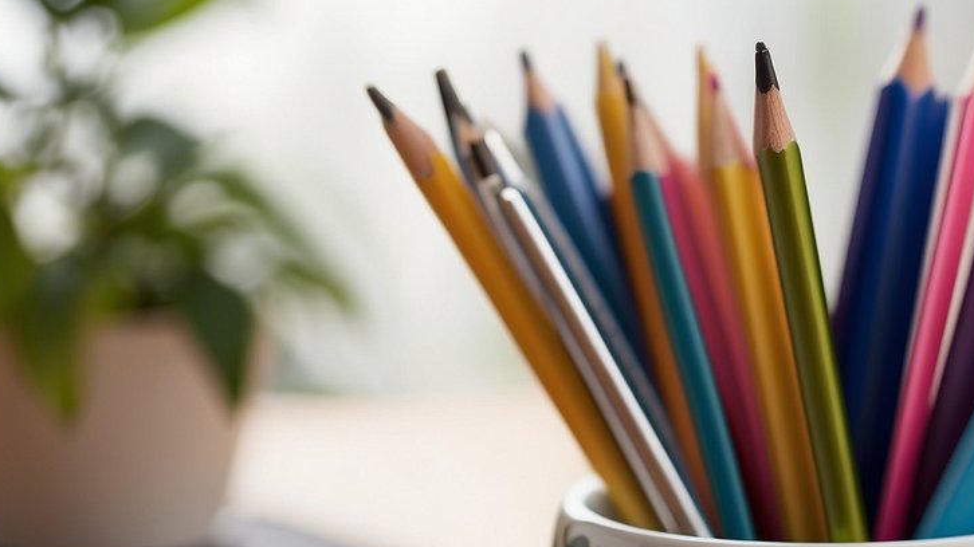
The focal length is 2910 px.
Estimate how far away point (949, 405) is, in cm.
51.0
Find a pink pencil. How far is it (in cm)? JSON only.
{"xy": [938, 278], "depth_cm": 51.0}
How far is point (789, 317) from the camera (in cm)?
48.7
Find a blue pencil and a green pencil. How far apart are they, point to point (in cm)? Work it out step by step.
Blue pencil: at (890, 254), depth ~ 51.9 cm
Green pencil: at (808, 307), depth ~ 48.5 cm
Difference across the image ~ 1.9 cm
Depth difference = 51.9 - 48.5 = 3.4 cm
Straight-line distance = sqrt(difference across the image**2 + depth difference**2) = sqrt(1.9**2 + 3.4**2) = 3.9 cm
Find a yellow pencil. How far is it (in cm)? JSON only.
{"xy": [764, 317], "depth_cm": 49.9}
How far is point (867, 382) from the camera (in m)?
0.522
